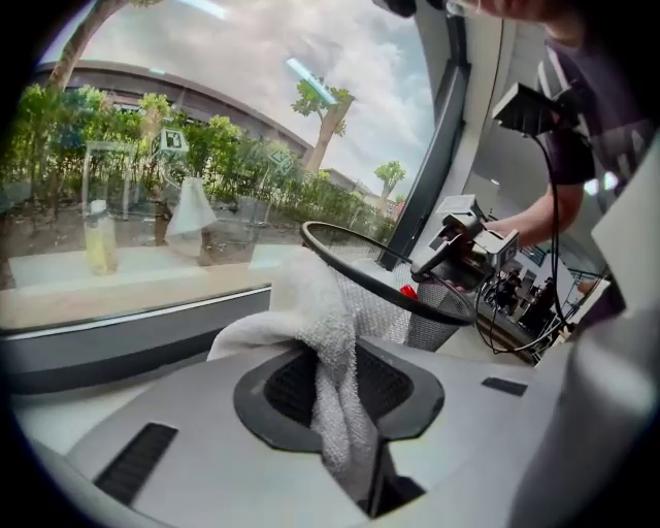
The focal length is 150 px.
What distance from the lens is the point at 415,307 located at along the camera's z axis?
0.348ft

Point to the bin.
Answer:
(392, 300)

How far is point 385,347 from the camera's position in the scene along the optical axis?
3.10 inches

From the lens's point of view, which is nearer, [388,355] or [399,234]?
[388,355]

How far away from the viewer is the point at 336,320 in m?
0.08

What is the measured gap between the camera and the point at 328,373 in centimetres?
7.9

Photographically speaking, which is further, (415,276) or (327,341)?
(415,276)

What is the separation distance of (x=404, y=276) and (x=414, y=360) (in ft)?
0.74

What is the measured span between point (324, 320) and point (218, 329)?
24.3 cm

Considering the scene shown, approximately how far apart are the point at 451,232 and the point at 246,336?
0.31 m

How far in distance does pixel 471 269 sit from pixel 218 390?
342mm

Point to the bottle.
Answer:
[98, 237]

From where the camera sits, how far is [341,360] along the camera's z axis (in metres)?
0.08

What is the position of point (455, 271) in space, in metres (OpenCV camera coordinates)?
(0.224, 0.016, 0.240)

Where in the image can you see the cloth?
(319, 321)

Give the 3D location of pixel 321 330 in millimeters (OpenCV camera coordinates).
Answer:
(-6, 36, 80)

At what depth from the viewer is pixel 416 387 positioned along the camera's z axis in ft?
0.15

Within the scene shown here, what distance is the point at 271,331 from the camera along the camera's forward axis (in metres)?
0.08

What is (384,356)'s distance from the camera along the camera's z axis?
0.07 m
